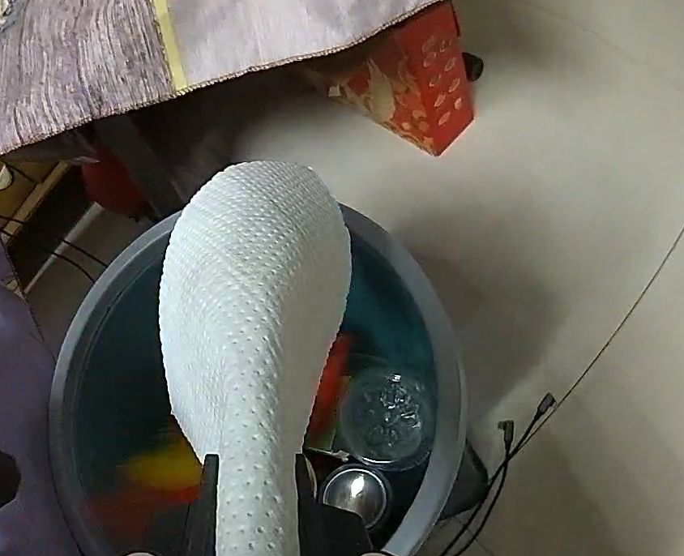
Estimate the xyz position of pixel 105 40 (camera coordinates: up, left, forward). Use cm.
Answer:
(21.8, 19.4, 36.7)

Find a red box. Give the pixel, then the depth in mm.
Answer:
(421, 93), 642 mm

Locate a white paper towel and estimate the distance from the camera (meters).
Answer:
(259, 280), 0.124 meters

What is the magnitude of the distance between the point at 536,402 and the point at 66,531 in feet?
1.808

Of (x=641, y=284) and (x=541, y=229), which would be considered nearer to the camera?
(x=641, y=284)

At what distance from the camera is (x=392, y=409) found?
0.308 m

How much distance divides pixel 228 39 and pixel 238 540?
0.424m

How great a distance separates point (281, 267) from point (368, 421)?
209mm

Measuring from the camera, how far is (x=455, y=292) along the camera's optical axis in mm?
679

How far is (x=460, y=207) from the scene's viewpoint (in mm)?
726

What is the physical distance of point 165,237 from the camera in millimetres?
281

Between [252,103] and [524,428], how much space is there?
0.758 metres

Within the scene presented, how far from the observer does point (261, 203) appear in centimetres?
14.4

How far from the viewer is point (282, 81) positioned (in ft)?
3.082

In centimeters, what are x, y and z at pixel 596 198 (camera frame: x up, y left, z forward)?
(12.6, -38.0, 66.8)

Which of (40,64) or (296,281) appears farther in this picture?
(40,64)

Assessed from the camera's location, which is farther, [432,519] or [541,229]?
[541,229]

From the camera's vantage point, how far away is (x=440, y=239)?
2.345ft

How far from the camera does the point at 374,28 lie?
1.242 ft
